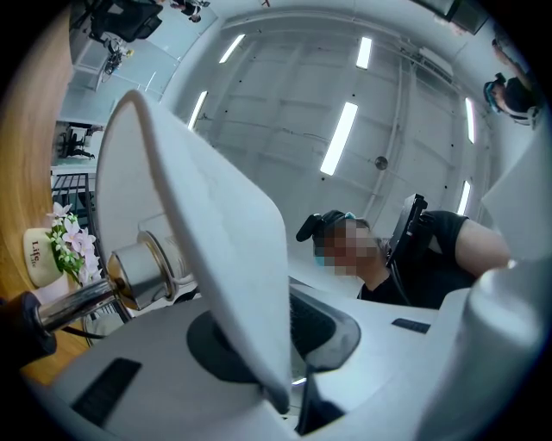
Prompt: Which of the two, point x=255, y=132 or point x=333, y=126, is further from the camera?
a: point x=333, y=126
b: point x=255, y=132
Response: b: point x=255, y=132

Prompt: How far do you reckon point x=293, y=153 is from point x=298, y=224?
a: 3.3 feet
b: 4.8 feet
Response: b: 4.8 feet

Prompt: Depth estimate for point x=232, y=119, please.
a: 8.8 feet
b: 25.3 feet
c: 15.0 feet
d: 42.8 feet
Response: a: 8.8 feet

